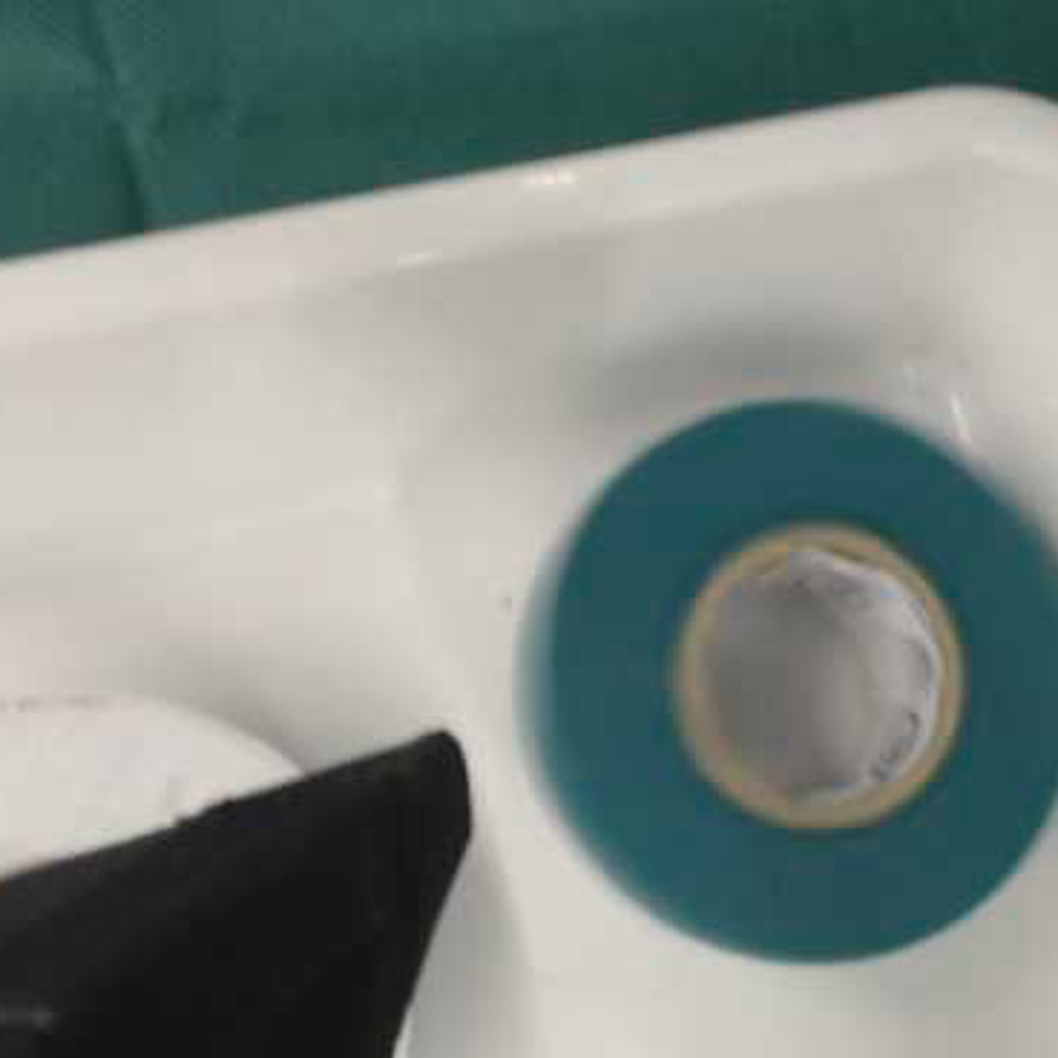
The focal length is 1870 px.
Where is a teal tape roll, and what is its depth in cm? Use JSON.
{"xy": [806, 677], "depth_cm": 25.7}
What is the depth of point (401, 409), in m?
0.241
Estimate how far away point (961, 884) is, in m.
0.237
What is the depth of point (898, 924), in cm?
23.4
